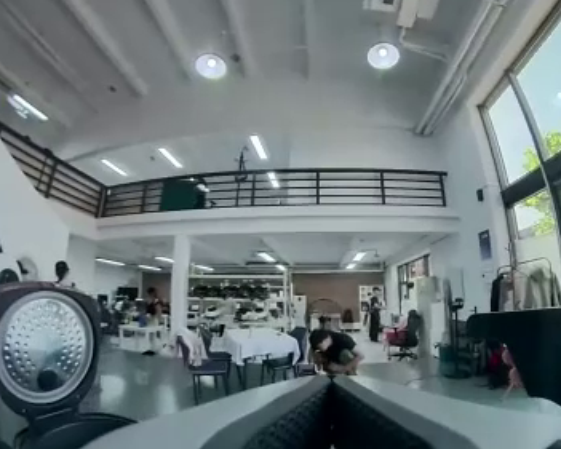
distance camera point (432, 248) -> ~4.95 m
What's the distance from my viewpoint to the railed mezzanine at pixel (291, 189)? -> ~4.80 m
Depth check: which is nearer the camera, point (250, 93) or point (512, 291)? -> point (512, 291)
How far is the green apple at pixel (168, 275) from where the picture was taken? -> The camera can't see the green apple from here.
